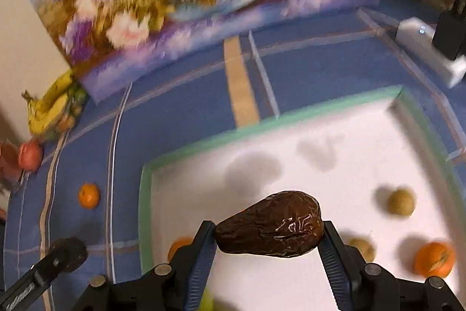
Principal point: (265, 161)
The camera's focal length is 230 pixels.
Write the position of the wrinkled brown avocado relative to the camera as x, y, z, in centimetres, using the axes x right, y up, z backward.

[0.8, -2.5, -9.6]

